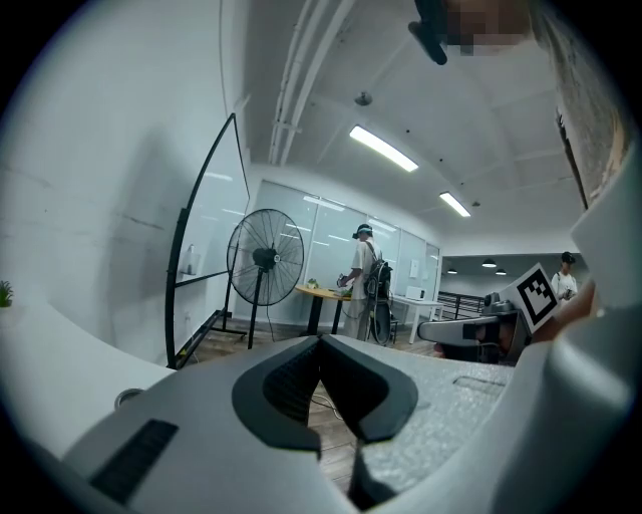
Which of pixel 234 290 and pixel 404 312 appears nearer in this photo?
pixel 234 290

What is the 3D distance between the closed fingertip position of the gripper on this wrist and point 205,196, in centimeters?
86.3

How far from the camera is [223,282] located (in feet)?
7.236

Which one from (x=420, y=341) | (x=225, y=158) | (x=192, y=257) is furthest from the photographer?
(x=420, y=341)

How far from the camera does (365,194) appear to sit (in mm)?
3232

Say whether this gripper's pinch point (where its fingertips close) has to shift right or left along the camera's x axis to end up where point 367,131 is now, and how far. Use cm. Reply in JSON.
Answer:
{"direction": "right", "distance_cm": 61.2}

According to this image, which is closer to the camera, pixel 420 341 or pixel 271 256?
pixel 271 256

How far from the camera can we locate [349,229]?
3.043 meters

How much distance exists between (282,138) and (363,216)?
2.184 m

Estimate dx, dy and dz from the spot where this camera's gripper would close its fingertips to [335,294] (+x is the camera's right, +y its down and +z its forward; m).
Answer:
(0.186, 0.428, 1.866)

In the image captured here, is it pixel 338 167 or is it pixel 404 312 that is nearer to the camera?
pixel 338 167

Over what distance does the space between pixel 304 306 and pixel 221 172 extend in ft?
7.886

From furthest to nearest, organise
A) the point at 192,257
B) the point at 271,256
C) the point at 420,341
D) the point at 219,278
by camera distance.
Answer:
1. the point at 420,341
2. the point at 219,278
3. the point at 271,256
4. the point at 192,257

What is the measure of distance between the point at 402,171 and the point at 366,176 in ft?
2.794

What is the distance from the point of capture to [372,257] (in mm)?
1611

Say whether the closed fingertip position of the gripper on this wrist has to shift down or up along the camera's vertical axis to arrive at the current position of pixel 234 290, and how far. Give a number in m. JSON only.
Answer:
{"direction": "down", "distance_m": 0.471}

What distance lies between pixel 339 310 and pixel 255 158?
3028mm

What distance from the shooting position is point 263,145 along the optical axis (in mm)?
2387

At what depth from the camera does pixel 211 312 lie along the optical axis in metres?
1.857

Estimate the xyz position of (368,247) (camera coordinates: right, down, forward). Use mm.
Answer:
(527, -122, 1627)

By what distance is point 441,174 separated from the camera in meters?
2.688

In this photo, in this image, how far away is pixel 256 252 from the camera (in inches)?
46.31

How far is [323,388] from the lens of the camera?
1.091 meters

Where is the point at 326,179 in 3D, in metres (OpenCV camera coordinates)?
(0.114, -1.618, 2.880)

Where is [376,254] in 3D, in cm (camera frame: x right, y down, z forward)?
(62.7, -4.5, 164.7)

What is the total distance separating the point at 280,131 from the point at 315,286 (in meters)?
2.304

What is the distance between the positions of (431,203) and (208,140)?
519.3cm
